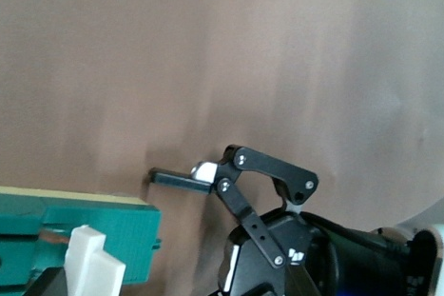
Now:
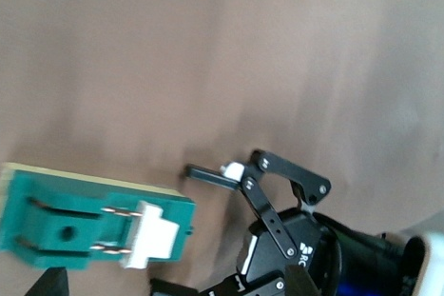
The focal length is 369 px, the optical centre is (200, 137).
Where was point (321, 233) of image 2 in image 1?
[312, 235]
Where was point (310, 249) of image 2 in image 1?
[300, 255]
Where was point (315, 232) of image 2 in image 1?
[304, 235]
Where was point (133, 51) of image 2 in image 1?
[73, 36]
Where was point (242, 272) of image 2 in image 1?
[225, 289]
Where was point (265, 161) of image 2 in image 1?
[242, 158]
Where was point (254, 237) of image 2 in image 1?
[235, 247]
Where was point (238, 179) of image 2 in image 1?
[211, 181]
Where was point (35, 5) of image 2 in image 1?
out of view
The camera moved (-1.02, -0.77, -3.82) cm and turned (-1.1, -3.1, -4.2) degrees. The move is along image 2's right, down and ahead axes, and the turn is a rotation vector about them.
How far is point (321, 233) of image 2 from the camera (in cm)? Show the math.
Match in image 1: (312, 235)
Lens distortion: small
With the camera's turn undone = (312, 235) rotated by (1.1, 3.1, 4.2) degrees = (326, 238)
Disparity in x = 326 - 321 = 5 px, too small to triangulate
Estimated depth ≈ 25.9 cm
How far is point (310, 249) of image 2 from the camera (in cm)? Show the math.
Match in image 1: (300, 255)
Lens distortion: small
With the camera's turn undone = (300, 255) rotated by (1.1, 3.1, 4.2) degrees = (312, 257)
Disparity in y = 257 - 249 = 8 px, too small to triangulate
Estimated depth ≈ 25.7 cm
